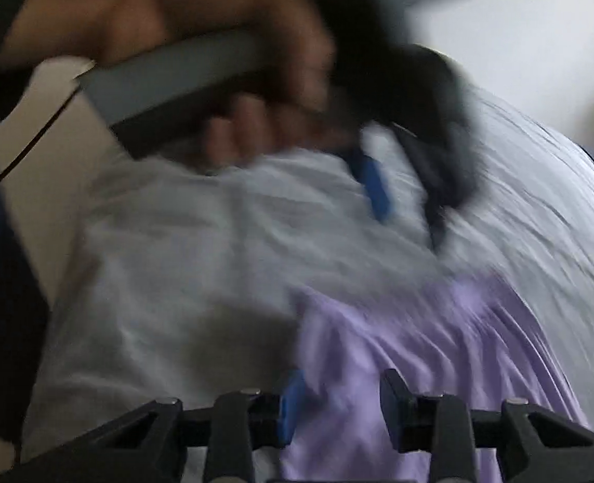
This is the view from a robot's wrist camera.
The camera sees point 376,74 at a depth of sixteen centimetres.
As far as I can tell, point 567,437 is six centimetres from the camera.
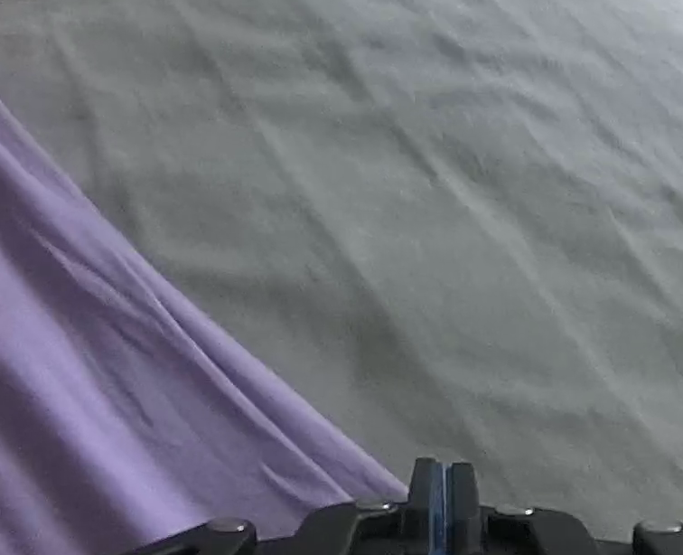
The camera sees point 446,423 at a depth of nineteen centimetres.
As far as I can tell, point 390,4 is thirty-three centimetres from the camera.
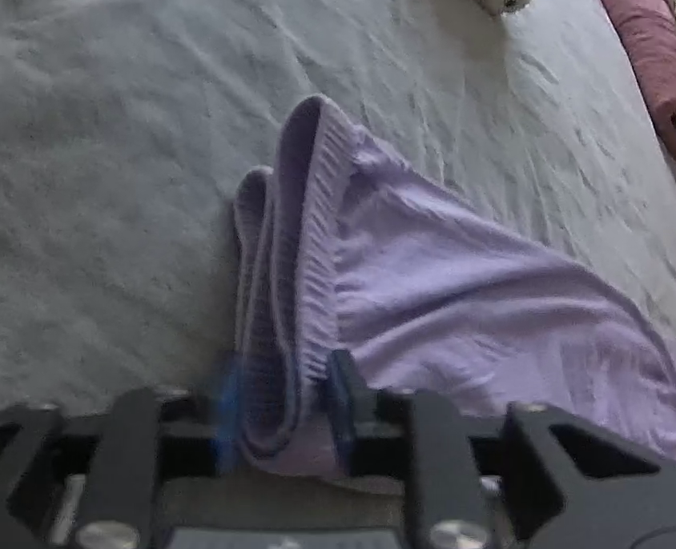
The camera sees point 87,310 at a depth of fifteen centimetres.
As far as I can tell, point 424,24 is thirty-nine centimetres from the camera.
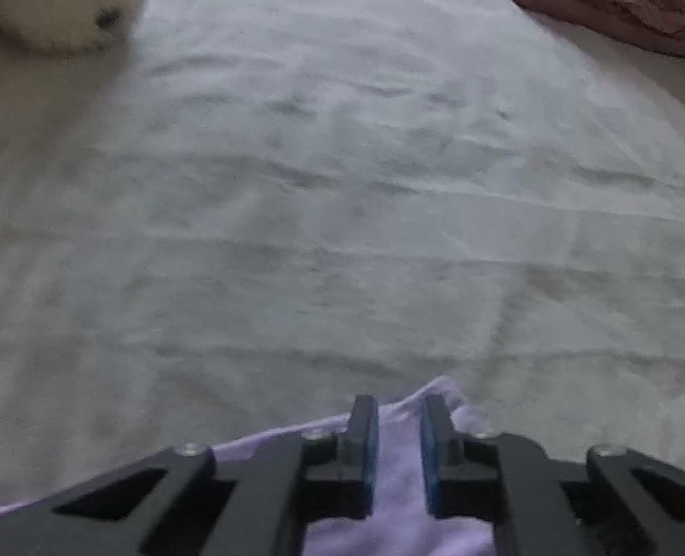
The camera sees point 268,220 at a depth of twenty-six centimetres.
As far as I can tell, point 337,329 is twenty-three centimetres from the camera.
